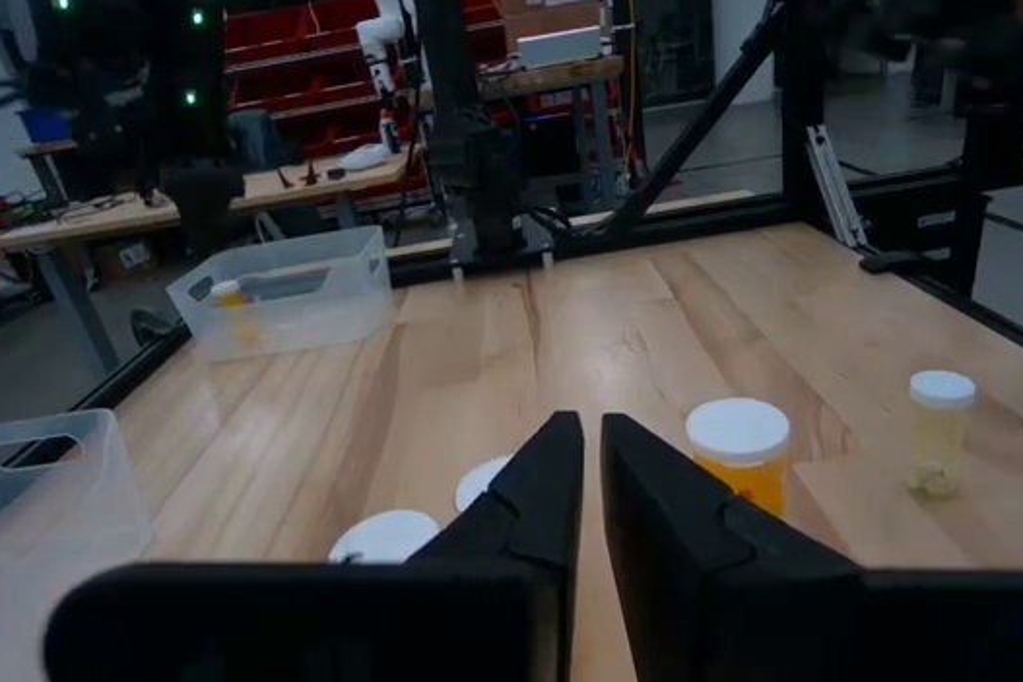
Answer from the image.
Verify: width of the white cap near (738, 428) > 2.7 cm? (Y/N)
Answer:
Y
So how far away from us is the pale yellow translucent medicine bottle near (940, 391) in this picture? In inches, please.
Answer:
Around 11.7 in.
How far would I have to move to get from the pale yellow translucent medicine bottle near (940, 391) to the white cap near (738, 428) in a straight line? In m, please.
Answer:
0.102 m
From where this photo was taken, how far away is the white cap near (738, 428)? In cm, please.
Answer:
I'd say 28.7 cm.
